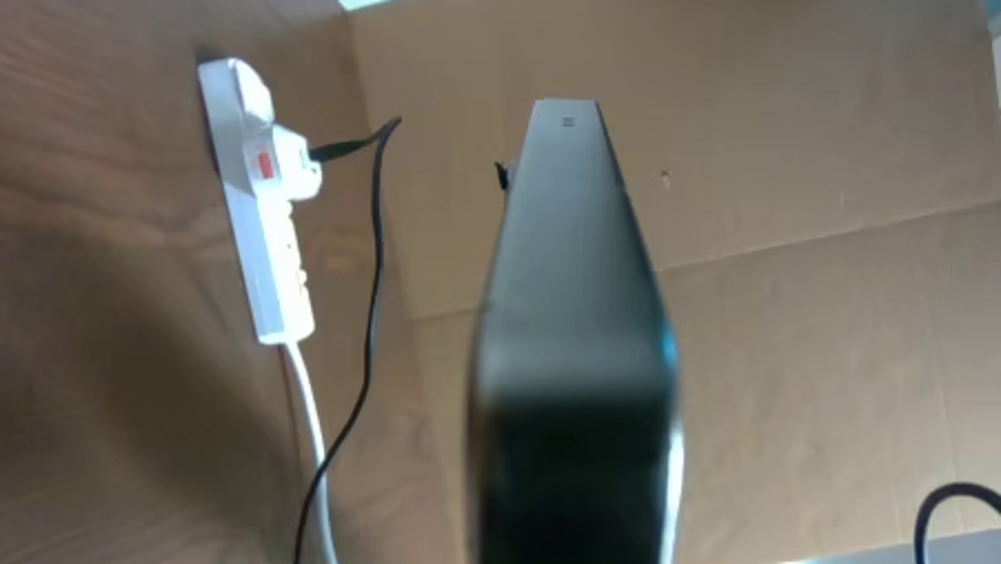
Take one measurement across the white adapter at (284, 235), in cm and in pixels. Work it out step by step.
Real span ≈ 20.3 cm
Edges: (245, 63), (307, 333)
Apparent span = √((307 − 245)² + (333 − 63)²) = 277 px
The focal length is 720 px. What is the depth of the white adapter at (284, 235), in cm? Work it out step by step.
Depth = focal length × real span ÷ apparent span = 720 × 20.3 ÷ 277 = 52.8 cm
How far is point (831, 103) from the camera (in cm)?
90.9
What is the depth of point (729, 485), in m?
0.946
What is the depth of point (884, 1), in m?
0.898
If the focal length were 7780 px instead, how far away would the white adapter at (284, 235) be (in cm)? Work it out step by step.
Depth = focal length × real span ÷ apparent span = 7780 × 20.3 ÷ 277 = 570.2 cm
